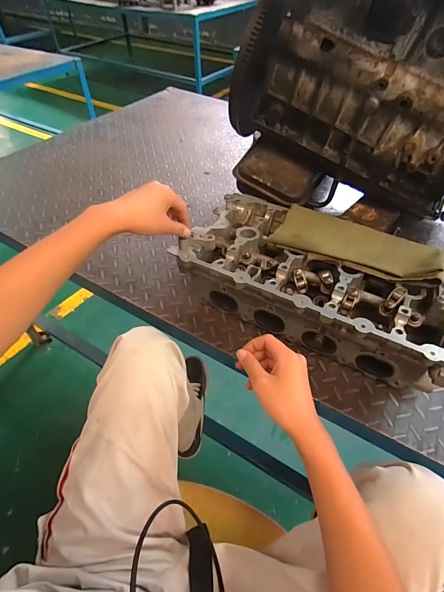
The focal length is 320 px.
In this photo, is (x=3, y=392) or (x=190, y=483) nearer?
(x=190, y=483)

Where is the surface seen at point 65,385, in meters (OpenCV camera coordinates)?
(-0.606, 0.351, 1.254)

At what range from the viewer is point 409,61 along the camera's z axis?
0.616m

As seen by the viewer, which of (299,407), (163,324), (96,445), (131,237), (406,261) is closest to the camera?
(299,407)

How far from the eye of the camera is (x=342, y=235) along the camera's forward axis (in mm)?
554

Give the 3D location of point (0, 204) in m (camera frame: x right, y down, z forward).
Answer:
(-0.561, -0.228, 0.855)

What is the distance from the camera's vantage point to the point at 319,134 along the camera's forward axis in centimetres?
76.8

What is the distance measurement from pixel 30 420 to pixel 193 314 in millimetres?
923

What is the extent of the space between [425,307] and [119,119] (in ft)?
4.055

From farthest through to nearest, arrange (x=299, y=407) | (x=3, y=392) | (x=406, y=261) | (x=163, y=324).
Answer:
(x=3, y=392) → (x=163, y=324) → (x=406, y=261) → (x=299, y=407)

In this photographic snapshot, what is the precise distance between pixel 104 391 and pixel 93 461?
94 millimetres

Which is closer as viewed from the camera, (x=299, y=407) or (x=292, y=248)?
(x=299, y=407)

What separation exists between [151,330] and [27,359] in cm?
106.1

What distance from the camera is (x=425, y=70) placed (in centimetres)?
61.0

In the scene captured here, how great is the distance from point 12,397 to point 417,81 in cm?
152.0

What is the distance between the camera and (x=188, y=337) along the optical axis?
0.591m

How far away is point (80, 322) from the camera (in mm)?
1510

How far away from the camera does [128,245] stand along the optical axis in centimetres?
76.1

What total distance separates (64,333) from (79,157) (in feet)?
1.896

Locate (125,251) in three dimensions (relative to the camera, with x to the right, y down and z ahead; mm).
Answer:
(-217, -97, 746)

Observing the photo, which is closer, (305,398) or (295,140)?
(305,398)

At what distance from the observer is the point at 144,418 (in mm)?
458

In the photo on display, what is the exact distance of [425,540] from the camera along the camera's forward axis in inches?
12.36
